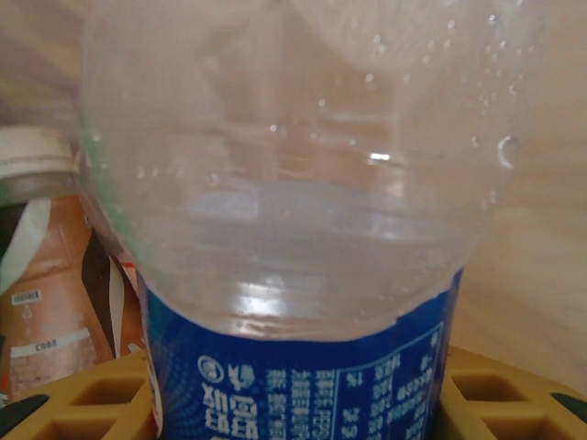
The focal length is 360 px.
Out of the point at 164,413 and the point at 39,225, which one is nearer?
the point at 164,413

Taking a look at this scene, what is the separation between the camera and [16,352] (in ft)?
0.41

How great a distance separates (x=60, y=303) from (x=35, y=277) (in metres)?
0.01

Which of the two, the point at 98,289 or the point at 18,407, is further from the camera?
the point at 98,289

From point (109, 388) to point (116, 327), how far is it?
7.3 cm

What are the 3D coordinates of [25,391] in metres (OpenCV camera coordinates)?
(-0.091, 0.059, 0.123)

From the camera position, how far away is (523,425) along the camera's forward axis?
58mm

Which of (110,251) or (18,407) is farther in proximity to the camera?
(110,251)

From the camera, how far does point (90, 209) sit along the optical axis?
0.14m

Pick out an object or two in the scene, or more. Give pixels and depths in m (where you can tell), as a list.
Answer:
- white cap [33,152]: 0.134 m
- blue label [295,380]

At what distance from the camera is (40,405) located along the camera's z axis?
6.1 centimetres

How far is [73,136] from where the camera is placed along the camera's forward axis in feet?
0.50

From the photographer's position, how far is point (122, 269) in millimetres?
148

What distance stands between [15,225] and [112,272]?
0.122 ft

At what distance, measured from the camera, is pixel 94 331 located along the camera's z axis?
0.430 ft

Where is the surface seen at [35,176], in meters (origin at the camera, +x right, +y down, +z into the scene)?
(-0.094, -0.016, 0.132)

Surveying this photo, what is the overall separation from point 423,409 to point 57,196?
5.46 inches

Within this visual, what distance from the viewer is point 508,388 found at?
0.216 ft
